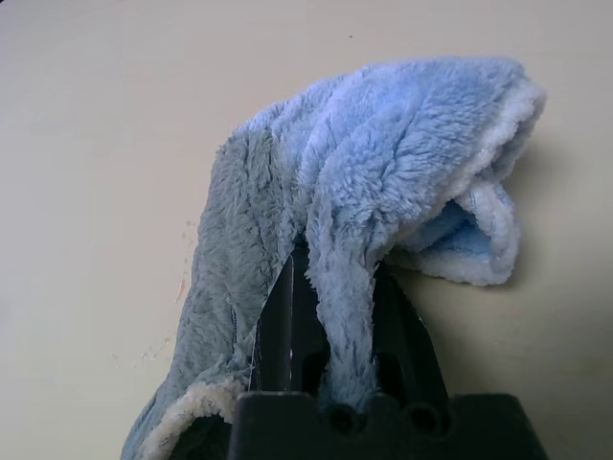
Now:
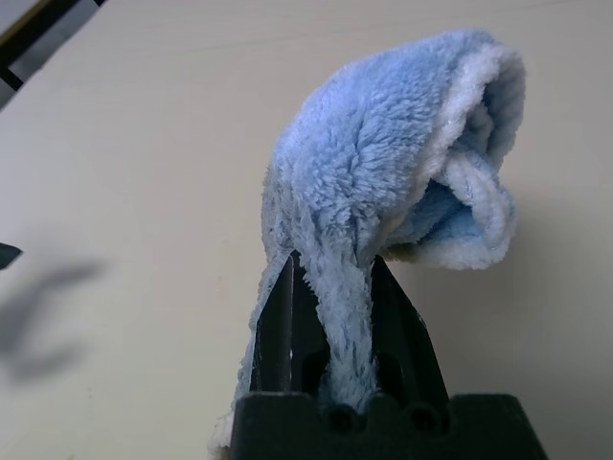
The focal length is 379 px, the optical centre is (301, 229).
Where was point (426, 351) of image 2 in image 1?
on the gripper
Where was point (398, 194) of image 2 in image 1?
moved
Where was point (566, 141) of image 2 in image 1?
out of view
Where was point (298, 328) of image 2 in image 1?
on the gripper
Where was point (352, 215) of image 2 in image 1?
moved
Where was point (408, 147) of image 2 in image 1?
moved
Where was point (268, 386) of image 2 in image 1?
on the gripper
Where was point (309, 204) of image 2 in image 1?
moved
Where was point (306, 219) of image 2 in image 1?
moved
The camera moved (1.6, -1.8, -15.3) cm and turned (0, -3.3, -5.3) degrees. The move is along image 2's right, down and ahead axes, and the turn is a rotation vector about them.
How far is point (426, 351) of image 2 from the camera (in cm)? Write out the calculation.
Match in image 1: it moves with the camera, so can't triangulate
Estimated depth ≈ 7.9 cm
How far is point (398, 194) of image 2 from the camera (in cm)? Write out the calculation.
Match in image 1: it moved, so can't triangulate
Estimated depth ≈ 8.6 cm
